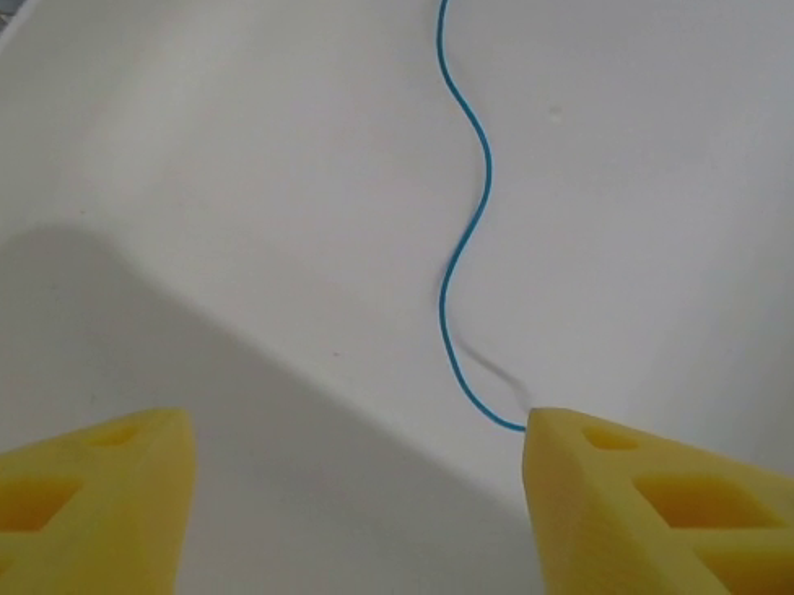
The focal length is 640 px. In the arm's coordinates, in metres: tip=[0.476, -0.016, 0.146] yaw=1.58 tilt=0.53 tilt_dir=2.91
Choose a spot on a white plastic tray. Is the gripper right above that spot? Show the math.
White plastic tray: pixel (191, 195)
Spot straight below the gripper: (307, 337)
Error right in the picture ≈ -0.039 m
Error up in the picture ≈ 0.046 m
Picture right, in the arm's axes = (cos(yaw), sin(yaw)) = (cos(1.58), sin(1.58)) = (-0.009, 1.000)
Picture up, in the arm's axes = (-sin(yaw), cos(yaw)) = (-1.000, -0.009)
Move = error right × picture right + error up × picture up = -0.039 × (-0.009, 1.000) + 0.046 × (-1.000, -0.009) = (-0.046, -0.039) m
Goal = tip + move = (0.476, -0.016) + (-0.046, -0.039) = (0.430, -0.055) m
Distance to move = √((-0.046)² + (-0.039)²) = 0.060 m
Lined up (within 0.02 m)? 0.060 ≥ 0.02, so no
